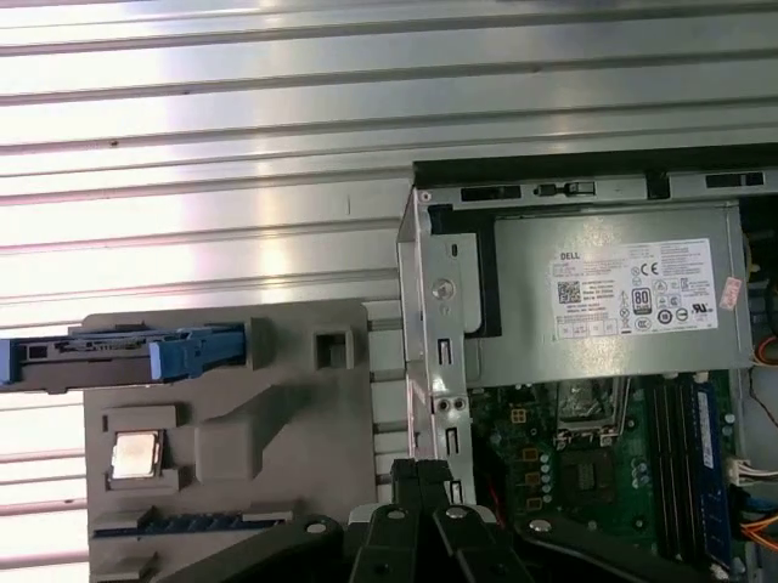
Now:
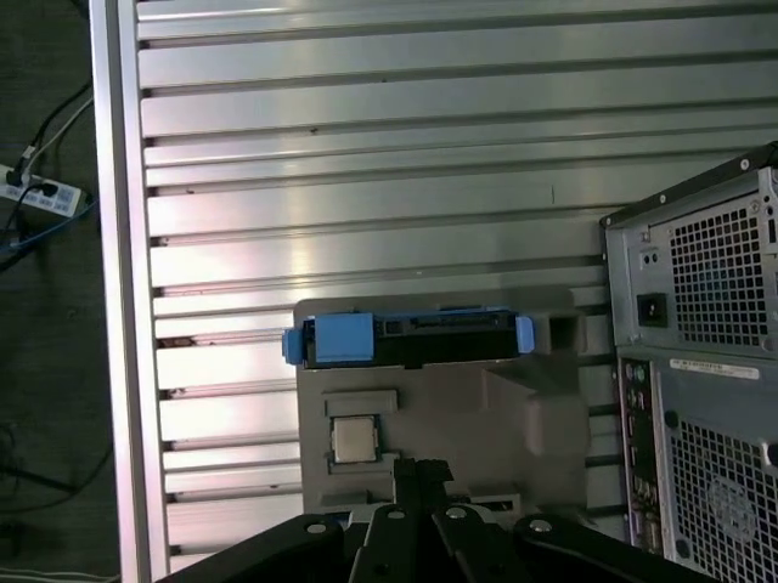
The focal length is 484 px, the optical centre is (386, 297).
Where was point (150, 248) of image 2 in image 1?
out of view
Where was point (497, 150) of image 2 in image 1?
[294, 162]
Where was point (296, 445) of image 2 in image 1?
[84, 460]
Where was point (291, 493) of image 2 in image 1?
[82, 508]
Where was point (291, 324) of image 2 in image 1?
hidden
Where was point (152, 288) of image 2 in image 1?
out of view
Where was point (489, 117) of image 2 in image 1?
[286, 129]
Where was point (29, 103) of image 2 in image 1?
out of view
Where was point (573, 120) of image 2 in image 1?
[372, 131]
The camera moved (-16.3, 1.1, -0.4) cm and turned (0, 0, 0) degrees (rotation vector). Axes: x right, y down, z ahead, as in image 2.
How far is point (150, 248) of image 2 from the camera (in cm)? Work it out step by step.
In image 1: out of view, so can't triangulate
Estimated depth ≈ 37.9 cm
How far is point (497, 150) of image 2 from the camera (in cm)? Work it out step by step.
In image 1: (294, 162)
Lens distortion: small
Without the rotation = (294, 162) rotated by (0, 0, 0) degrees = (294, 162)
Parallax in x = 294 − 497 = -203 px
Pixels from centre = 294 − 386 = -92 px
Depth = (focal length × move right − pixels from centre × move ahead) ÷ parallax = (484 × (-16.3) − (-92) × (-0.4)) ÷ (-203) = (-7889.2 − 36.8) ÷ (-203) = -7926 ÷ (-203) = 39.0 cm
